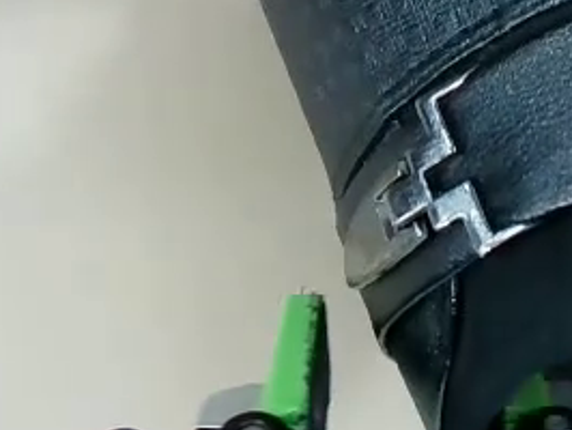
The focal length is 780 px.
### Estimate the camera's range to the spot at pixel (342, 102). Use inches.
Looks like 4.6in.

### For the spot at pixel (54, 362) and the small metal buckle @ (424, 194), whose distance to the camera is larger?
The spot at pixel (54, 362) is farther.

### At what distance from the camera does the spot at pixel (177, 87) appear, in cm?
Looks like 17.0cm.

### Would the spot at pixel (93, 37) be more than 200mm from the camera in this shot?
no

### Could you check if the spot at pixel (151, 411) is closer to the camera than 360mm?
yes

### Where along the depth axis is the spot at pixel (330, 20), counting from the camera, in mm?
It's about 116mm away.

